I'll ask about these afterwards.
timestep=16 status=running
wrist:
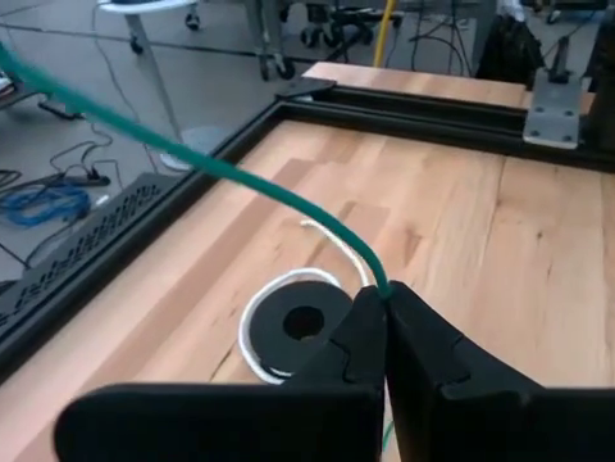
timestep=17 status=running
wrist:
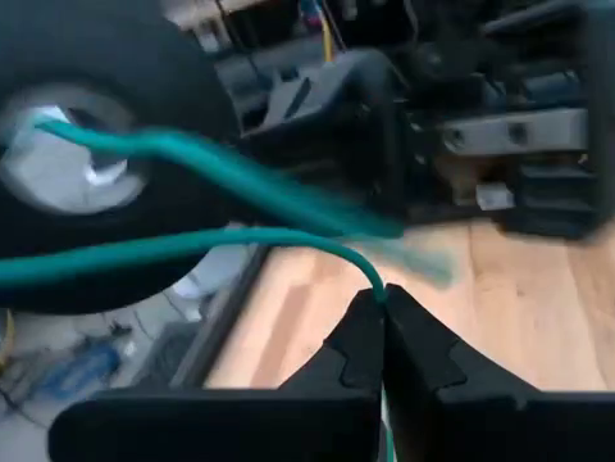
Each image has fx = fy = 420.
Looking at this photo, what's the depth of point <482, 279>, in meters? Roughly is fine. 0.40 m.
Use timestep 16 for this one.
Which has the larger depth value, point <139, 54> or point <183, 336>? Point <139, 54>.
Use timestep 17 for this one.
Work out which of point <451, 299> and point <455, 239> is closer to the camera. Point <451, 299>.
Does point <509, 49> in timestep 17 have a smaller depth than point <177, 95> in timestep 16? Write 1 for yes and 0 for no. 1
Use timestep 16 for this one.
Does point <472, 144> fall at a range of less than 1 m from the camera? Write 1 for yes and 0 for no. 1
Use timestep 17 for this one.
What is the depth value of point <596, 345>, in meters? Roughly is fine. 0.30 m.
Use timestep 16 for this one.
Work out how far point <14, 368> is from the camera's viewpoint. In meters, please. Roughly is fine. 0.30 m.
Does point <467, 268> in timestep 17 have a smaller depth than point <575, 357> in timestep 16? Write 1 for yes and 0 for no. 0
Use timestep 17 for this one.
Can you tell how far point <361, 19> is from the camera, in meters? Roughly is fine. 0.17 m.
